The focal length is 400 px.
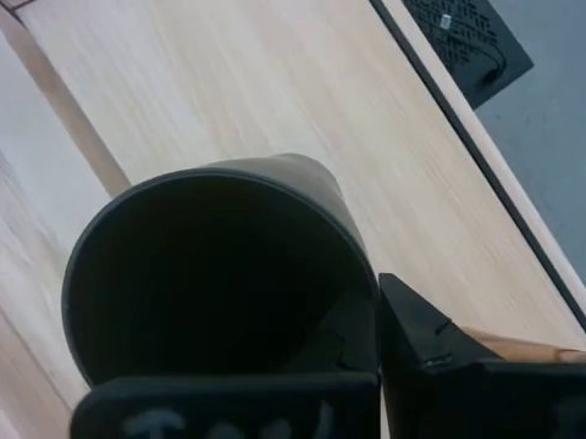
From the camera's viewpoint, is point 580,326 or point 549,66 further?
point 549,66

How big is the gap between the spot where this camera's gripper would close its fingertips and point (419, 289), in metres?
0.17

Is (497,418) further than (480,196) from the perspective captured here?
No

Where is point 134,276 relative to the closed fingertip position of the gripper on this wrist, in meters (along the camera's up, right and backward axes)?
(0.002, -0.068, -0.018)

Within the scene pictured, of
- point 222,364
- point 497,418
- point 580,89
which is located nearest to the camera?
point 497,418

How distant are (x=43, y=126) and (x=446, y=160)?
0.29 m

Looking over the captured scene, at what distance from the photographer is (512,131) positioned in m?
1.22

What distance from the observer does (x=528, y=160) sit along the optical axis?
47.77 inches

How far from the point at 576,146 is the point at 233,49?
1.38 m

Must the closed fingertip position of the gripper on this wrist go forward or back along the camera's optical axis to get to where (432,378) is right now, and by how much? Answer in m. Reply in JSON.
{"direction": "back", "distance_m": 0.050}

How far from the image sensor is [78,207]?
0.29 metres

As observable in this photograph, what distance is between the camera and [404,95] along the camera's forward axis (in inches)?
10.74

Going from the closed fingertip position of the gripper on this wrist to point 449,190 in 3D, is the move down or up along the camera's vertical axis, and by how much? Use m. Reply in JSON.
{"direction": "up", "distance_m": 0.039}

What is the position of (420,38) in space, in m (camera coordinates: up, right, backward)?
(0.150, 0.106, -0.320)

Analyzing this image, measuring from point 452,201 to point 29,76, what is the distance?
0.31 m

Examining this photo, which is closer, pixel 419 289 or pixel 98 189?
pixel 419 289

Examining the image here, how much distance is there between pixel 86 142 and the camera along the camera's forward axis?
298mm

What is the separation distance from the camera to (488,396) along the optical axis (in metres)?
0.04

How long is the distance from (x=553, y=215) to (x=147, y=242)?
1.39 meters

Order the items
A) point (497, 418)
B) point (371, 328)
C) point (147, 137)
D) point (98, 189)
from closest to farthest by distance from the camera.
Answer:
point (497, 418) < point (371, 328) < point (147, 137) < point (98, 189)

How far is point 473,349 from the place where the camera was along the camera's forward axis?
0.207 feet

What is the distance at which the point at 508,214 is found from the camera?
0.27 meters

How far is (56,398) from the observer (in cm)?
28.3

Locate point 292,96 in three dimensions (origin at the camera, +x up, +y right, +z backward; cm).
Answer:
(8.2, 0.0, -26.6)

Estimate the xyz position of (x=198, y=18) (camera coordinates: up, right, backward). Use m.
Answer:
(0.132, -0.062, -0.266)

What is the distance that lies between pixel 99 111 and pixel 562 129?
1.43 meters

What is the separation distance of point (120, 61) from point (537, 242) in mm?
323
